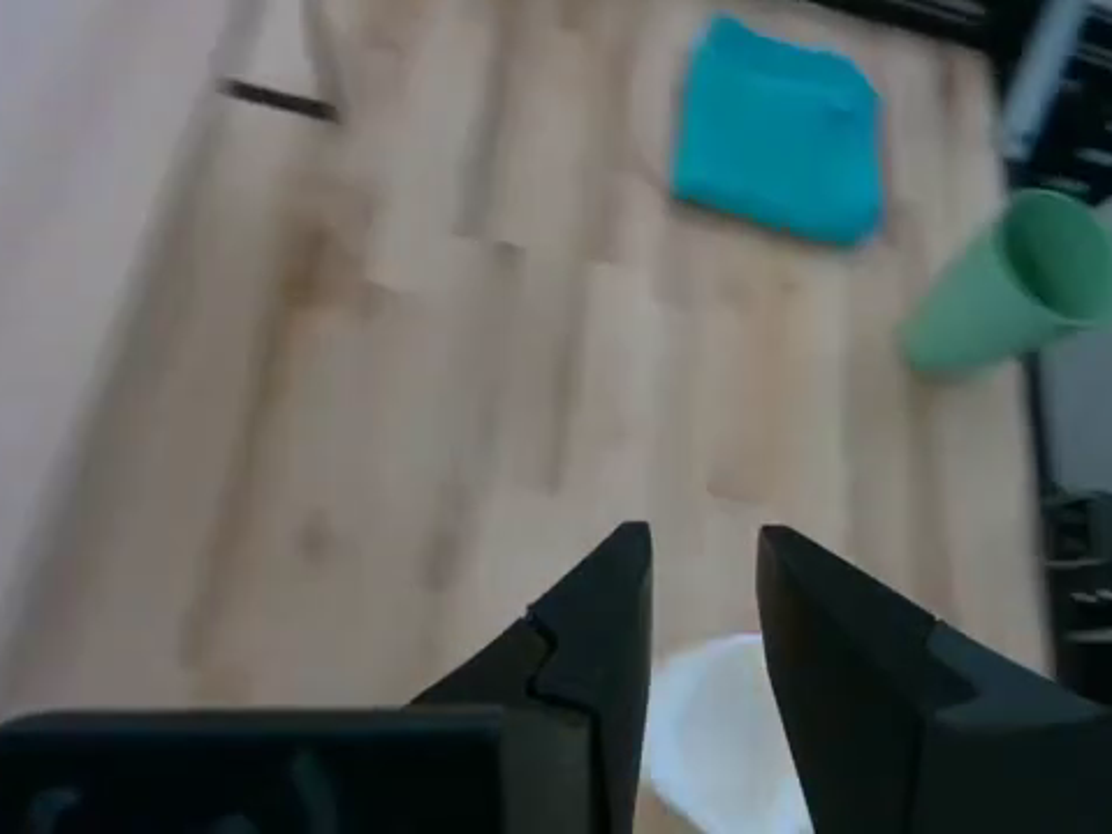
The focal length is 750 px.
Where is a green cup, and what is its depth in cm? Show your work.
Location: (1013, 293)
Edges: (984, 231), (1029, 350)
Span in pixels = √((1029 − 984)² + (350 − 231)²) = 127 px
Actual span ≈ 8.3 cm
Depth = focal length × actual span ÷ span in pixels = 750 × 8.3 ÷ 127 = 49.0 cm
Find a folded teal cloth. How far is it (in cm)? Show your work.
Location: (772, 133)
Edges: (681, 101), (882, 165)
Span in pixels = √((882 − 681)² + (165 − 101)²) = 211 px
Actual span ≈ 16.3 cm
Depth = focal length × actual span ÷ span in pixels = 750 × 16.3 ÷ 211 = 57.9 cm
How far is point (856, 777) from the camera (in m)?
0.07
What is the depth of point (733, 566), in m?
0.46
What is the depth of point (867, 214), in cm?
55.0
